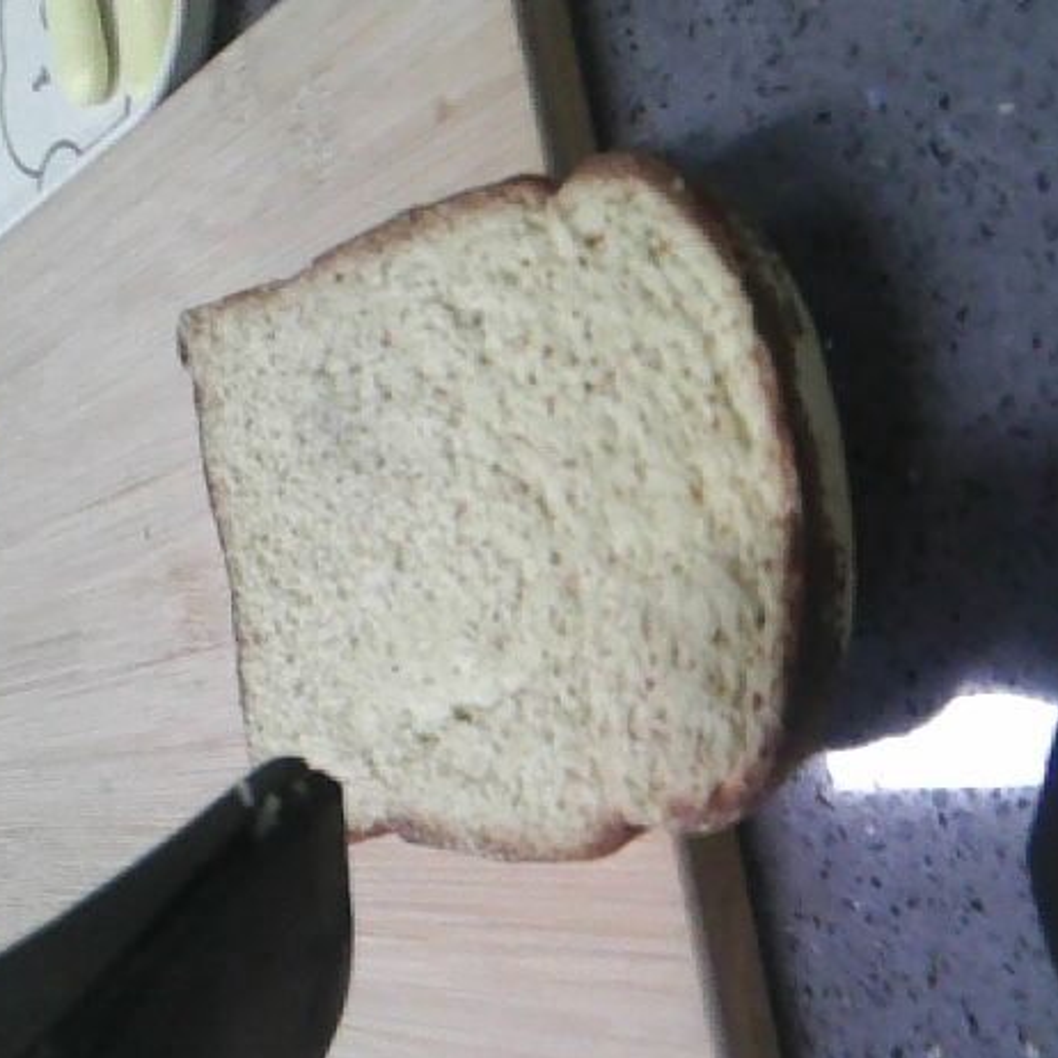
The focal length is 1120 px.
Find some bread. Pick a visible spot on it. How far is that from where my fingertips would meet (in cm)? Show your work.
Where the fingertips would meet: at (688, 832), depth ≈ 11.7 cm
Bread: at (525, 463), depth ≈ 18.4 cm
Forward = object depth - fingertip depth = 18.4 - 11.7 = 6.7 cm
Right of the fingertips ≈ -2.5 cm
Down from the fingertips ≈ -4.2 cm
Total distance = √(forward² + right² + down²) = √(6.7² + (-2.5)² + (-4.2)²) = 8.3 cm
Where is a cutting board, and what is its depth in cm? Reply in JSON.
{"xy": [598, 978], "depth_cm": 20.6}
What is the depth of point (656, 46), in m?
0.205
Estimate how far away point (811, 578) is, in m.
0.157
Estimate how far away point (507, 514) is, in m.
0.187
